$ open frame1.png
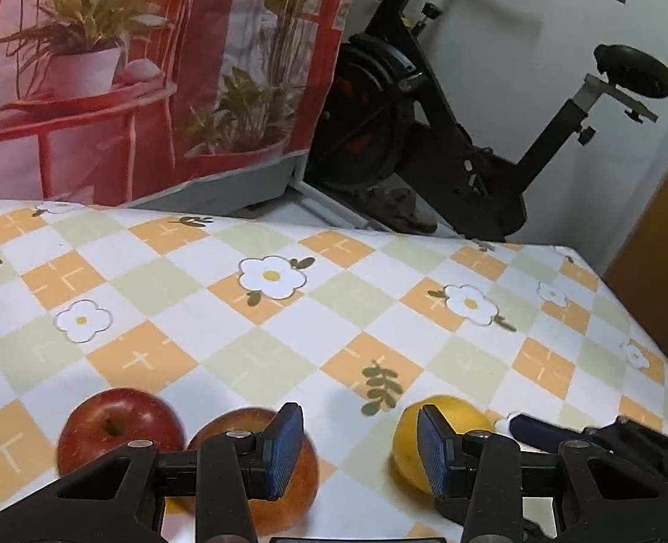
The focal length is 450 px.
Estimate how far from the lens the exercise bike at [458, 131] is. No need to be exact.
Approximately 97 centimeters.
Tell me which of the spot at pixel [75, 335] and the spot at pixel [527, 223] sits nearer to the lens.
The spot at pixel [75, 335].
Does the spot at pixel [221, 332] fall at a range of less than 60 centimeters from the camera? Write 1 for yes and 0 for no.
1
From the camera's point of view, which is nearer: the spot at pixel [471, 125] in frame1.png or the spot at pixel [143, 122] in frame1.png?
The spot at pixel [143, 122] in frame1.png.
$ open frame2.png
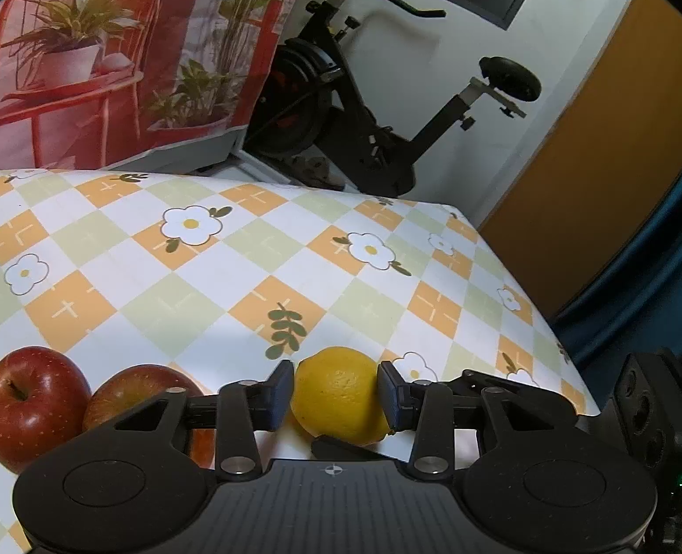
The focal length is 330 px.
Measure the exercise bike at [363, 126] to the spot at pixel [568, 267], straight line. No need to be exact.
Approximately 72 centimeters.
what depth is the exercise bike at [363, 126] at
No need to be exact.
Approximately 96 centimeters.
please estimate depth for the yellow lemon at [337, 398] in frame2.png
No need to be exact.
Approximately 15 centimeters.
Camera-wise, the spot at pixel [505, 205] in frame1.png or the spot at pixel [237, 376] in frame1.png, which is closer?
The spot at pixel [237, 376] in frame1.png.
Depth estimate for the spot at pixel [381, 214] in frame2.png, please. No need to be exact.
Approximately 41 centimeters.
